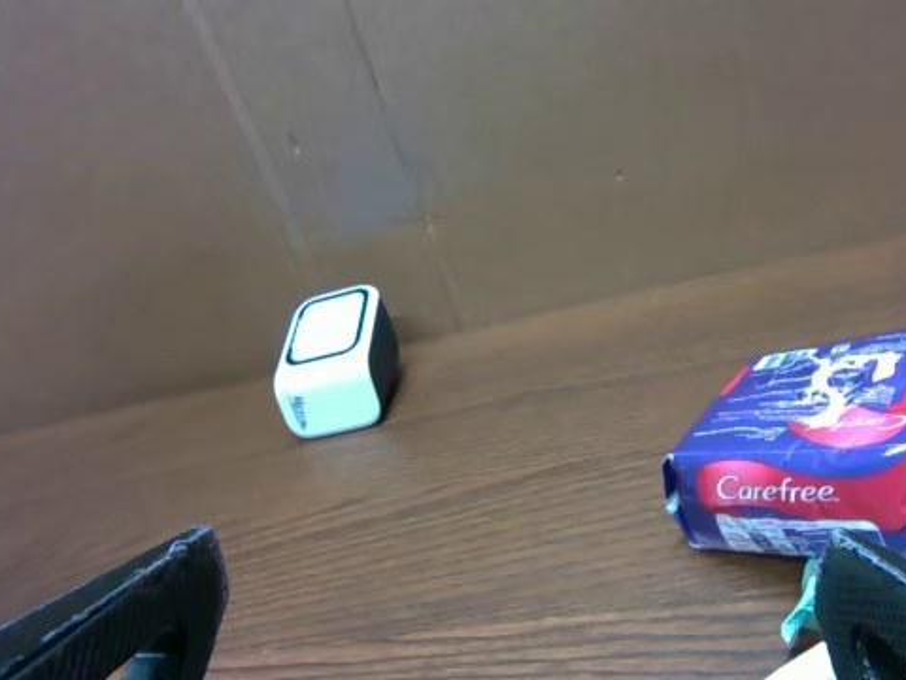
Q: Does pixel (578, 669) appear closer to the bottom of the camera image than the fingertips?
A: yes
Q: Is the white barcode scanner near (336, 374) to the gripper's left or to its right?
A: left
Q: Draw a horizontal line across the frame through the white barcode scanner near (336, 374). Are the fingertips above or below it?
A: below
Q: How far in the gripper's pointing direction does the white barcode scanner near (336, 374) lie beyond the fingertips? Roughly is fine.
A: 38 cm
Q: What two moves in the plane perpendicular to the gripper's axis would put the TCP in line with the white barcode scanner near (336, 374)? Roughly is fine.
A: left 15 cm / down 17 cm
